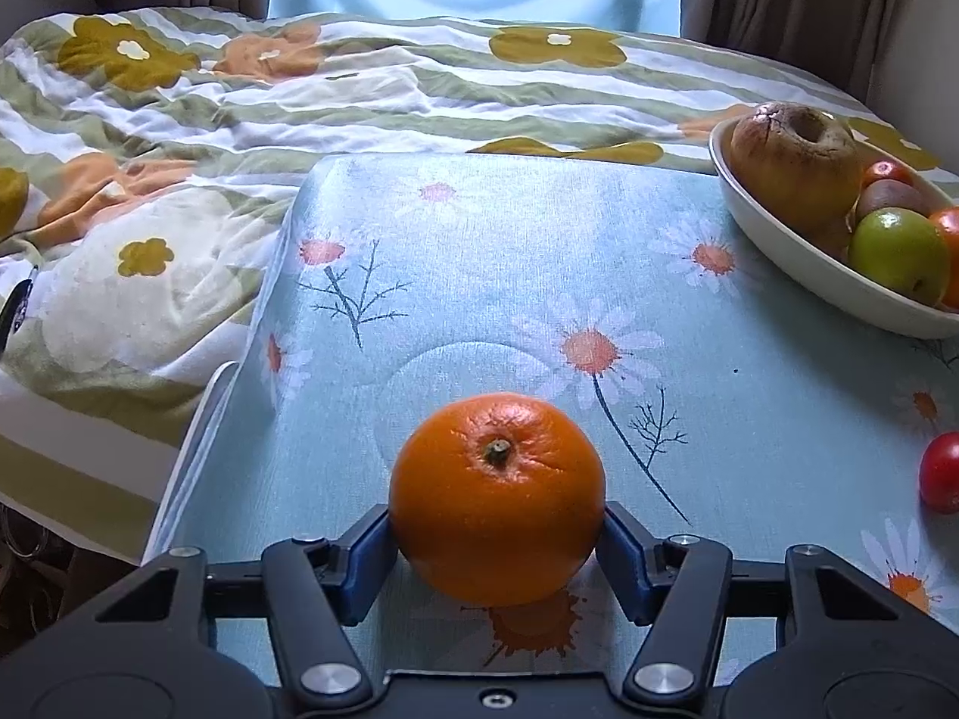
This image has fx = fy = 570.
Query: A card covers exactly one half of the image, left or right. Which half must it be if the part of the pale blue daisy-print cloth located at [748, 415] is hidden?
Result: Right.
Query: With the camera turned upside down around its lens axis, which side of the orange located at [496, 487] would the red fruit located at [950, 473] be on, left or right?
Result: Left.
Query: Consider two claims. First: the orange located at [496, 487] is farther from the lens than the green apple located at [899, 247]. Second: the green apple located at [899, 247] is farther from the lens than the orange located at [496, 487]. Which one is wrong, the second claim or the first claim?
Result: The first claim.
Query: If I tell you to grab whichever is farther right in the image, which do you take, the orange located at [496, 487] or the red fruit located at [950, 473]?
Result: The red fruit.
Query: If the photo were rotated a quarter turn clockwise, would the pale blue daisy-print cloth located at [748, 415] end up nearer the bottom or top?
Result: Bottom.
